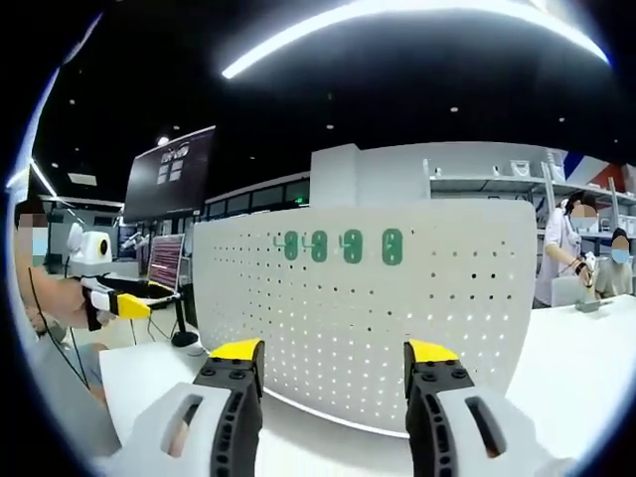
If you measured straight from point (253, 71) to point (432, 354) with a ruler, what would you get?
A: 522mm B: 1121mm C: 2409mm
C

what is distance of point (169, 345) to the camera
A: 458mm B: 706mm
A

Distance of point (432, 354) from the lens?
A: 154mm B: 45mm C: 25mm D: 84mm
D

